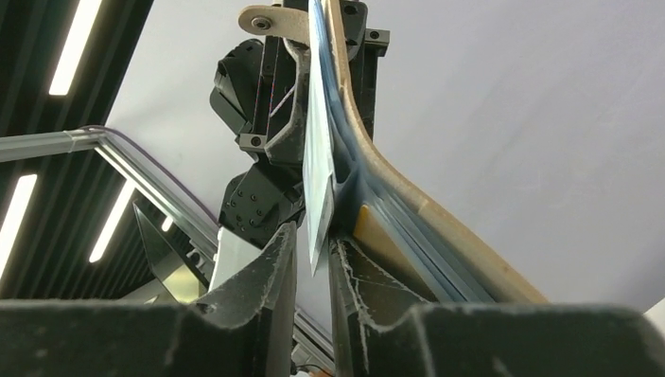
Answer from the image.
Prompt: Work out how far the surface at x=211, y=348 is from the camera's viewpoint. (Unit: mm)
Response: Roughly 43 millimetres.

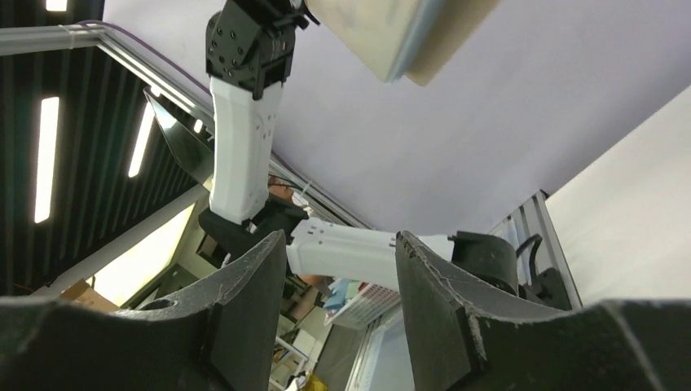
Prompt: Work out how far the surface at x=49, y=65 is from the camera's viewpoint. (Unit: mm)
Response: Roughly 2143 millimetres.

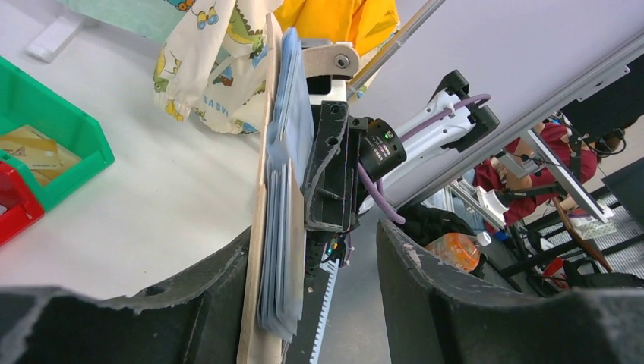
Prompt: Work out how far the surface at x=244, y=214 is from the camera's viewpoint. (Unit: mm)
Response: Roughly 624 millimetres.

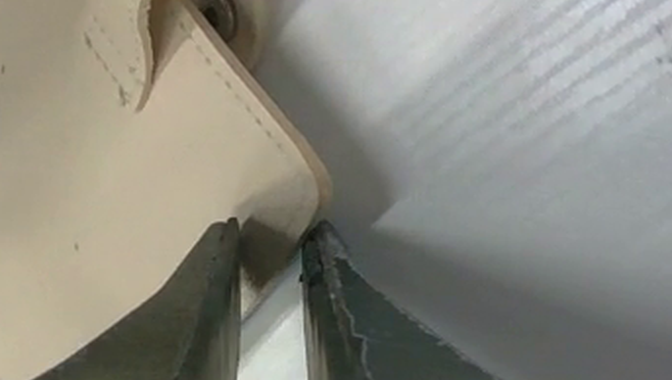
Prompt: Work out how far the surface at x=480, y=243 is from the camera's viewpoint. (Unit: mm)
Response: Roughly 135 millimetres.

